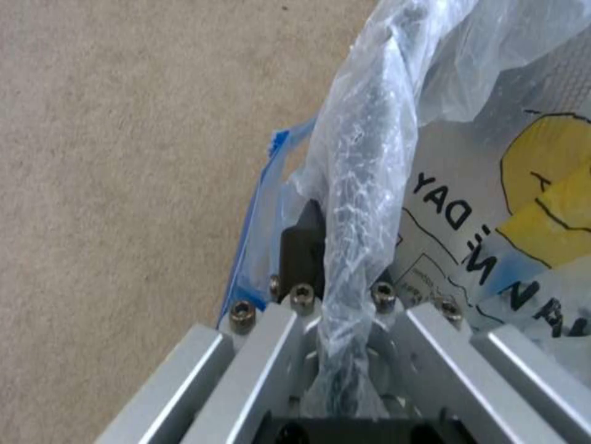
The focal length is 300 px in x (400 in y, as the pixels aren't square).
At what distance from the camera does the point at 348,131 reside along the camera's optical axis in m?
0.095

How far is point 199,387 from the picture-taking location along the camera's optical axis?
0.075 metres

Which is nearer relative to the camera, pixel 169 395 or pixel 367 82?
pixel 169 395

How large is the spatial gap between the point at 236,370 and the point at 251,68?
49.7cm

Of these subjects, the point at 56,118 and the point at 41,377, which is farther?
the point at 56,118

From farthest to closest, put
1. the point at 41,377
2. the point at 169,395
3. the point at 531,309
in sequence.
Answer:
the point at 41,377, the point at 531,309, the point at 169,395

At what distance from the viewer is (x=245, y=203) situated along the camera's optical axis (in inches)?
17.29

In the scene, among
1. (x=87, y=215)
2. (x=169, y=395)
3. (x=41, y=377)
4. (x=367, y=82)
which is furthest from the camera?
(x=87, y=215)

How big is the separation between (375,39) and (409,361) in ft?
0.253

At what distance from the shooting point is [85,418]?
0.335 metres

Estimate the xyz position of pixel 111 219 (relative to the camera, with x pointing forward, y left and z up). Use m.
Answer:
(0.390, 0.241, 0.005)

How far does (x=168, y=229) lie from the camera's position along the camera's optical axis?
405 mm

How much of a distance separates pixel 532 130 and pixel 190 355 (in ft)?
0.668

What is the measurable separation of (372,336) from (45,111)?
51.1cm

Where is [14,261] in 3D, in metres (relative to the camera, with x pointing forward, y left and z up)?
(0.357, 0.338, -0.032)

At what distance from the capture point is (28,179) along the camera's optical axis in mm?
385

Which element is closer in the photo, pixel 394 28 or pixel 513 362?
pixel 513 362

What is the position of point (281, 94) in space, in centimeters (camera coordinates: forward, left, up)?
(50.4, 2.6, 16.3)

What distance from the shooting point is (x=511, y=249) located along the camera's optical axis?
20.4 cm

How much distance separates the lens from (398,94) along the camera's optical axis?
0.093 metres

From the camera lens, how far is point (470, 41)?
134 millimetres

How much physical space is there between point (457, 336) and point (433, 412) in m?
0.016

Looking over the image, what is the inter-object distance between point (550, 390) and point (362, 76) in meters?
0.078
